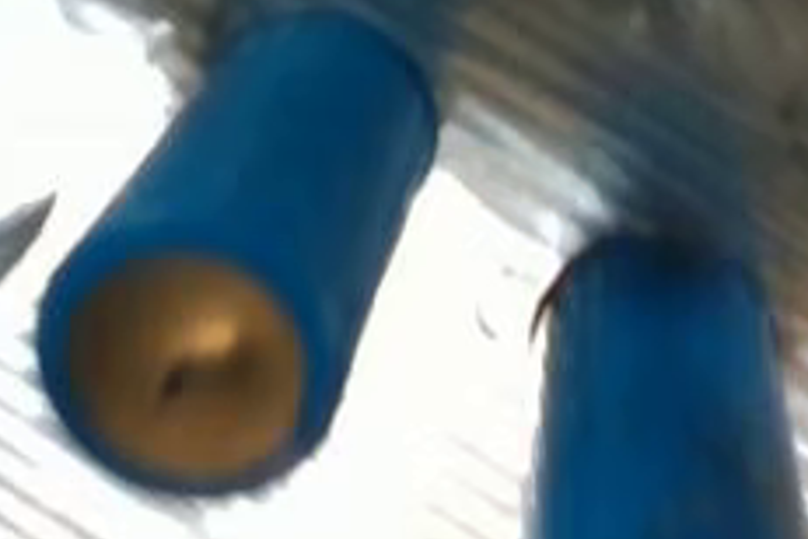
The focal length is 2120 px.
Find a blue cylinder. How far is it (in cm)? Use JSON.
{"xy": [204, 316], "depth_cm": 11.9}
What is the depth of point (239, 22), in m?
0.158
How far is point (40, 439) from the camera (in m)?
0.170
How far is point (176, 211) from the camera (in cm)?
12.0
